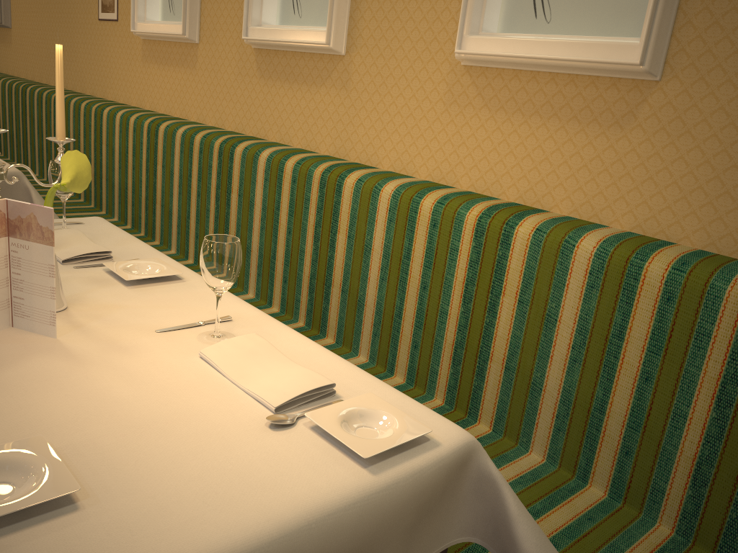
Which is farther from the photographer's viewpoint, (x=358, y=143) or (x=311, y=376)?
(x=358, y=143)

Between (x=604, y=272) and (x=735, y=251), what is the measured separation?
313mm

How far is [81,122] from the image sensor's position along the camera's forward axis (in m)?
4.19

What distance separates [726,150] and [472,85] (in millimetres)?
825

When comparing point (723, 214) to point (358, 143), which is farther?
point (358, 143)

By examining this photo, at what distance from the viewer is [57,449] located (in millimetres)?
954

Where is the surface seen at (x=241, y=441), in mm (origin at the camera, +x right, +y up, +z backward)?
(-205, -267, -1032)

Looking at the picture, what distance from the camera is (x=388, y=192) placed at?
2205 mm

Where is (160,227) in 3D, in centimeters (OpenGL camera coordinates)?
(-114, 27, -351)

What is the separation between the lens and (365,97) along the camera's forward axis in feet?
8.14

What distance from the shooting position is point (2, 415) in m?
1.02

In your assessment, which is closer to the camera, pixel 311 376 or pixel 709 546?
pixel 311 376

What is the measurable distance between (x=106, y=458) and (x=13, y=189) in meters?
2.49

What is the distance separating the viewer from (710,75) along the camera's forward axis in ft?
5.20

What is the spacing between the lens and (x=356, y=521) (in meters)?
0.94

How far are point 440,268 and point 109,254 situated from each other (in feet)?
3.31

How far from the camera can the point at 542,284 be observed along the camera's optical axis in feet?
5.87

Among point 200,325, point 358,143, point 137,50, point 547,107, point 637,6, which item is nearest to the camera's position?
point 200,325

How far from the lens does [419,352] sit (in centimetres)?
217

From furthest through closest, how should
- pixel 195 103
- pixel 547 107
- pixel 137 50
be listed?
pixel 137 50, pixel 195 103, pixel 547 107

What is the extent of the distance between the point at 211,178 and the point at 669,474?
2.30 m

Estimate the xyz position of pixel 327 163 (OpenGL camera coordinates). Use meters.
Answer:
(-0.16, 0.44, -2.50)

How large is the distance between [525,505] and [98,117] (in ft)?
11.5
